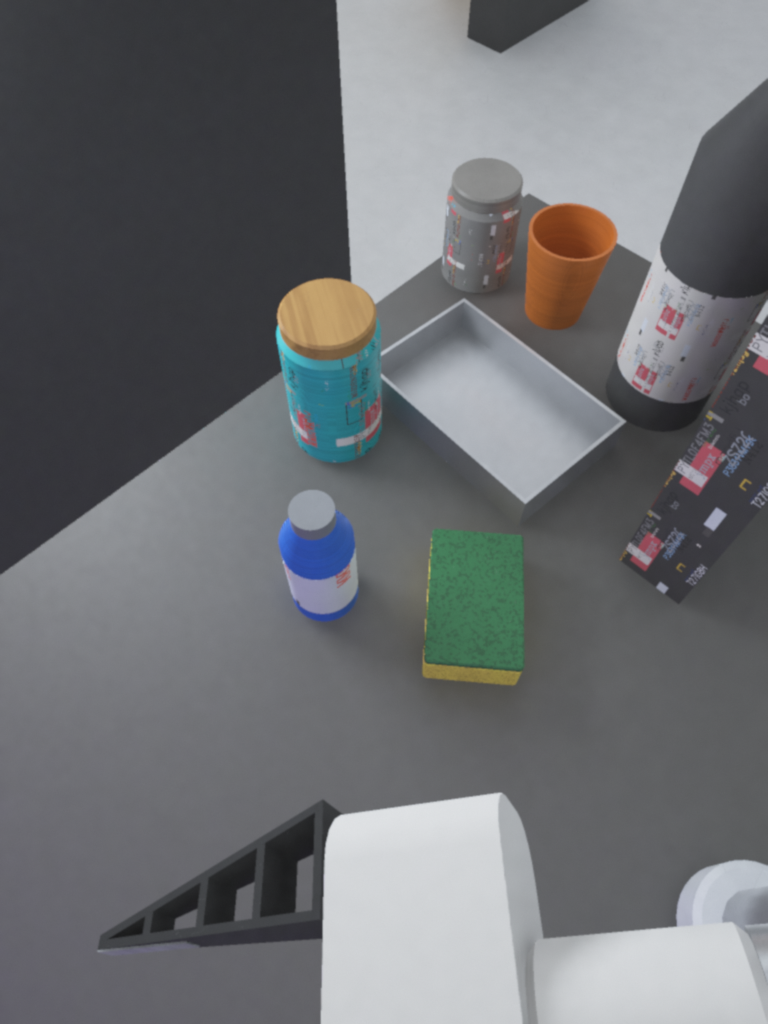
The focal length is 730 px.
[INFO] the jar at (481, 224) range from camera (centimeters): 66
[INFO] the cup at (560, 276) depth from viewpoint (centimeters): 64
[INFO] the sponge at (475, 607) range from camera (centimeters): 52
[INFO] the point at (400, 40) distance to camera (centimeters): 232
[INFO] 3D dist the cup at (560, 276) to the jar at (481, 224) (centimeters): 9
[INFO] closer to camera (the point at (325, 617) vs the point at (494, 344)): point at (325, 617)
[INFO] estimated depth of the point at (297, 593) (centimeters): 52
